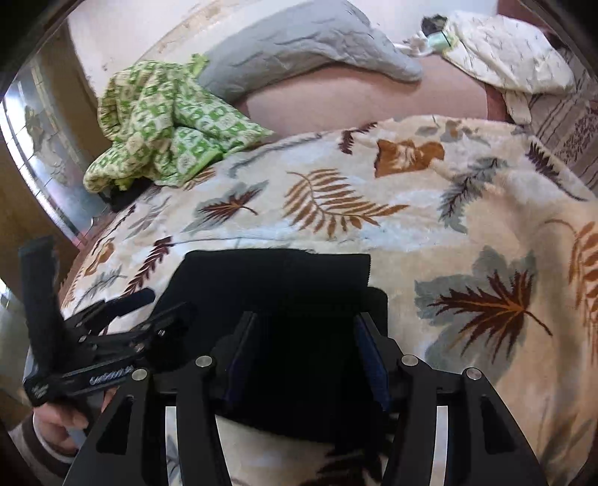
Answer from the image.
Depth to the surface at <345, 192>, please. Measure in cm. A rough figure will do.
30 centimeters
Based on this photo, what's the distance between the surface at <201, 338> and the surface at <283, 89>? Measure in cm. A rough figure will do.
57 centimeters
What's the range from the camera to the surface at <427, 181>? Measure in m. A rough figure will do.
0.27 meters
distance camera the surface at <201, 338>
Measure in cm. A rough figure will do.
17 centimeters
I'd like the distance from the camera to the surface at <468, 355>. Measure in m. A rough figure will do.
0.13 meters
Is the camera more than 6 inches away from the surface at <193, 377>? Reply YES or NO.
NO
